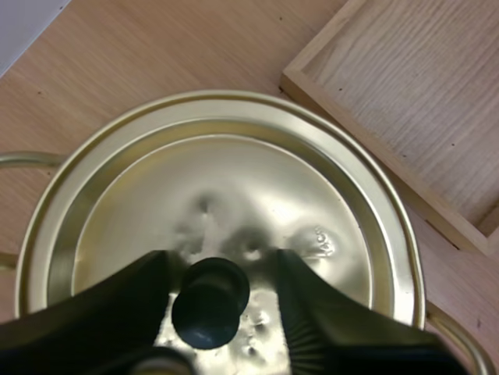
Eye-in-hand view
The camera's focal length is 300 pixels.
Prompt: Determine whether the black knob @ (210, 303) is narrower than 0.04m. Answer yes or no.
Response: Yes.

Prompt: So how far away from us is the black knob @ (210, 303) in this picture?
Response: Approx. 10.4cm.

